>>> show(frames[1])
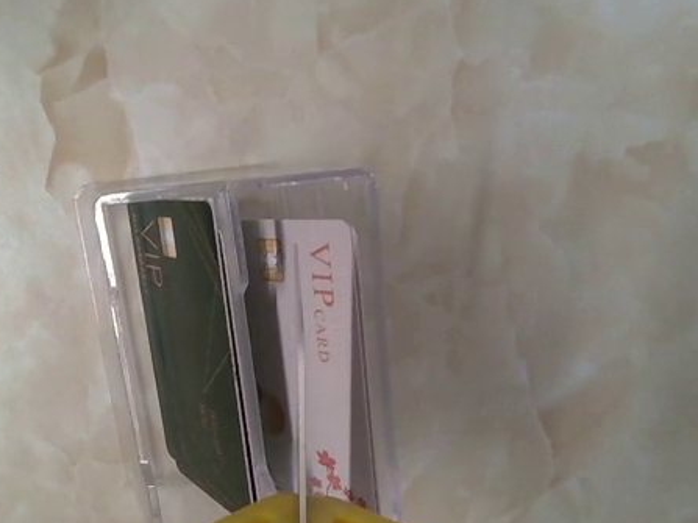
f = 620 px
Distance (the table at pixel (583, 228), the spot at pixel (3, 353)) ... 19.9 centimetres
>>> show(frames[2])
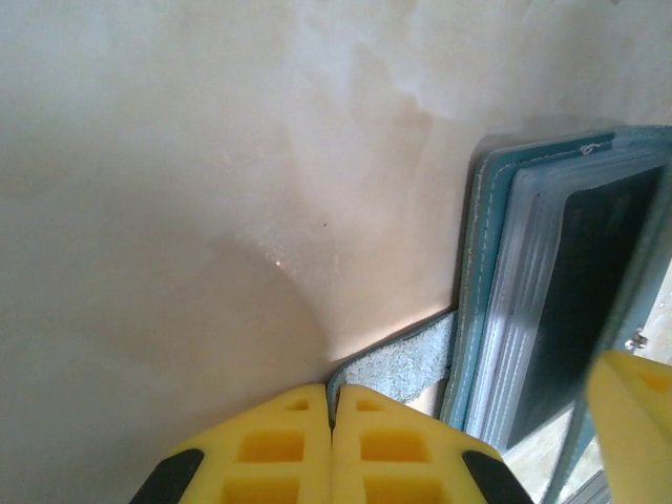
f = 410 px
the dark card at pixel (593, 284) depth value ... 12.9 centimetres
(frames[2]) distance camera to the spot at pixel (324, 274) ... 8.1 centimetres
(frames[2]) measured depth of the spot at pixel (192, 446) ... 6.7 centimetres
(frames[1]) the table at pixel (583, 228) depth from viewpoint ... 21.5 centimetres
